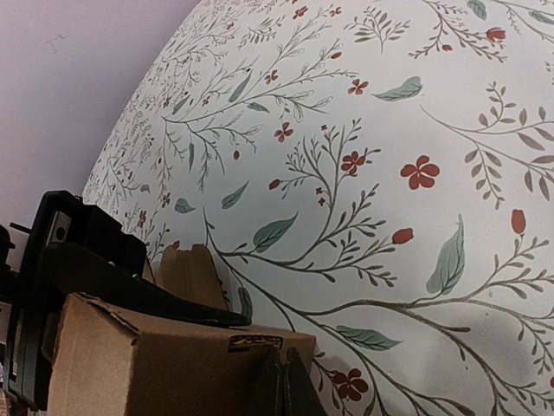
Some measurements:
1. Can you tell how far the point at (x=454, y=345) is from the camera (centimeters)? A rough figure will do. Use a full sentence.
The point at (x=454, y=345) is at a depth of 9 centimetres.
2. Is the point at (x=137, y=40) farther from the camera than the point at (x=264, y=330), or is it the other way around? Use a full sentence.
Ranking the point at (x=137, y=40) and the point at (x=264, y=330) by depth, the farther comes out as the point at (x=137, y=40).
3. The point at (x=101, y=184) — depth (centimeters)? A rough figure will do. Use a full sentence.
The point at (x=101, y=184) sits 43 centimetres from the camera.
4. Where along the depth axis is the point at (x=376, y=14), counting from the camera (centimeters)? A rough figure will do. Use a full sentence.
The point at (x=376, y=14) appears at a camera distance of 17 centimetres.
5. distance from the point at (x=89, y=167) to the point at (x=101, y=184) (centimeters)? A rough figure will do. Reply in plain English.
Straight-line distance, the point at (x=89, y=167) to the point at (x=101, y=184): 18 centimetres.
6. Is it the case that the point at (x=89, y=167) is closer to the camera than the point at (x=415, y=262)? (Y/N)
N
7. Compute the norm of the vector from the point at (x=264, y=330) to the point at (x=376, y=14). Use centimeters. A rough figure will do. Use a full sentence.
Between the point at (x=264, y=330) and the point at (x=376, y=14), the distance is 21 centimetres.
